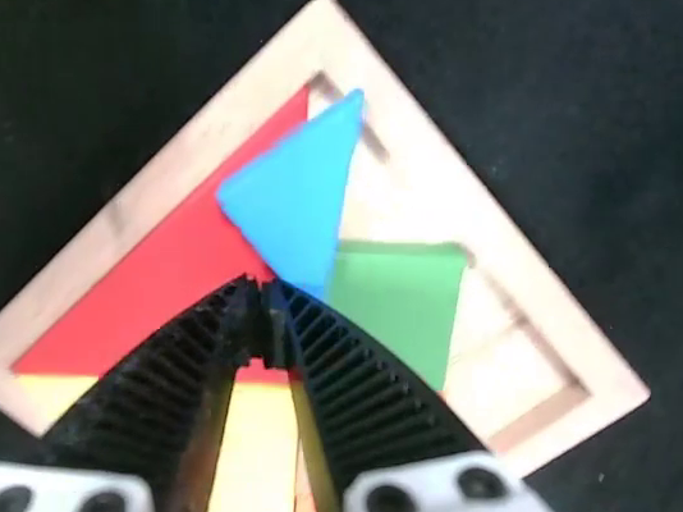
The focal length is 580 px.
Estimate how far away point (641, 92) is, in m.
0.126
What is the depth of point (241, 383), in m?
0.144
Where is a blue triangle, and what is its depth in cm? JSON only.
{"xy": [282, 200], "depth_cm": 12.0}
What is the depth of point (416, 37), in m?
0.121
